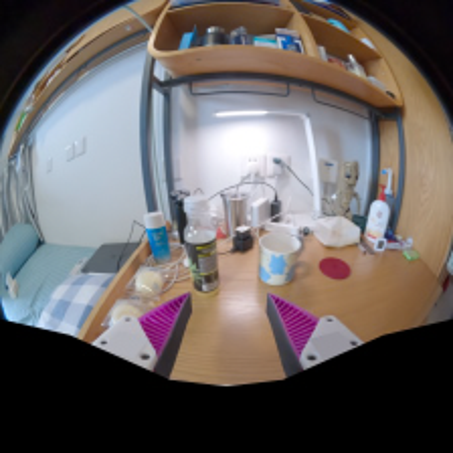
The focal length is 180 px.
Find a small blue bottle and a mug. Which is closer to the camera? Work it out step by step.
Small blue bottle: pixel (154, 223), depth ~ 37.4 cm
Mug: pixel (278, 267), depth ~ 31.5 cm
Compare the depths: 31.5 < 37.4
Closer to the camera: mug
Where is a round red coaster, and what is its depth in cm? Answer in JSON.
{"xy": [334, 267], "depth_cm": 36.7}
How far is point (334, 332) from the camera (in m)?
0.071
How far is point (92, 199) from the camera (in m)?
0.640
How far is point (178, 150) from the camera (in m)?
0.576
